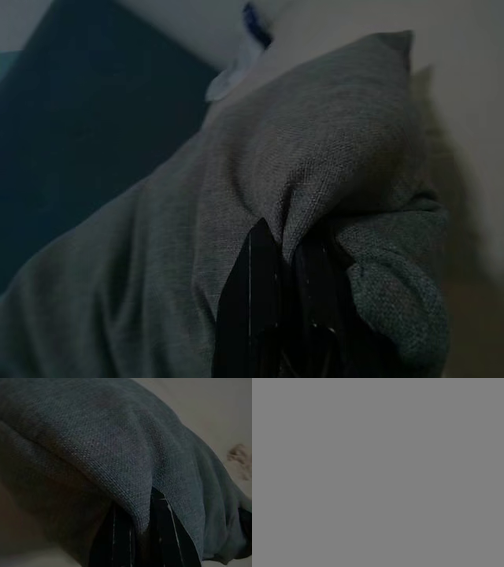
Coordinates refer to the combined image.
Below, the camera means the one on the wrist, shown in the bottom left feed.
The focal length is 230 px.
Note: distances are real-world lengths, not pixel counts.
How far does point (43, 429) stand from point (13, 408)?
0.083 feet

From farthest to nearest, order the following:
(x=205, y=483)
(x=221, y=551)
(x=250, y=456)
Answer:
(x=250, y=456), (x=221, y=551), (x=205, y=483)

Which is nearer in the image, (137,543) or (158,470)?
(137,543)

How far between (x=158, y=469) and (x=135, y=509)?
4.2cm

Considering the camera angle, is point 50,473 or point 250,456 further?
point 250,456

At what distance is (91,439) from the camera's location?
88 mm

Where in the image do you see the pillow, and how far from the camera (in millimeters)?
[78, 437], 88 millimeters

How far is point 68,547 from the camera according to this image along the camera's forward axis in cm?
12.6

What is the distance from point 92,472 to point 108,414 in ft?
0.116

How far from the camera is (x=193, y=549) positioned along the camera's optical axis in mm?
72

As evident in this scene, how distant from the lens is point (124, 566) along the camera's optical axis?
0.211 ft

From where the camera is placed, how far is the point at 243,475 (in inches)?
38.26

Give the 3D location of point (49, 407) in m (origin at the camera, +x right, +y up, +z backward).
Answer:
(-0.033, 0.029, -0.100)

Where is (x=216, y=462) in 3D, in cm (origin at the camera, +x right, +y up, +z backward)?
(7.9, 0.9, -20.6)

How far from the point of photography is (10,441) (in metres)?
0.104

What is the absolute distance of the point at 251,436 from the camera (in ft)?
2.985

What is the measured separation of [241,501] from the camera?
0.953ft

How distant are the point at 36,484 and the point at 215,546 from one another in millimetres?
206
